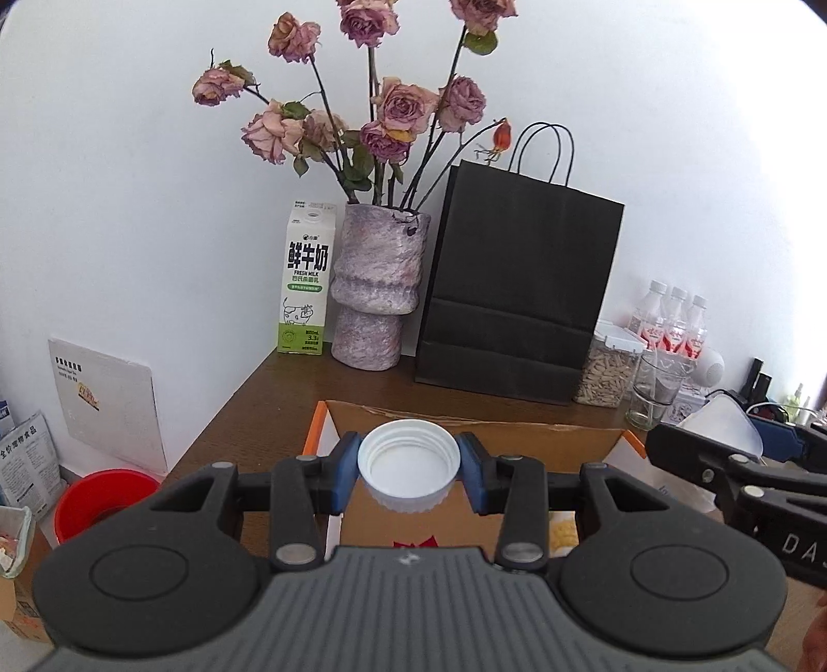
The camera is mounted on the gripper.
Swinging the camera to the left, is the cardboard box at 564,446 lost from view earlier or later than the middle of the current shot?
earlier
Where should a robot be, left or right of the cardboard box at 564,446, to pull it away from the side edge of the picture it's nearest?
left
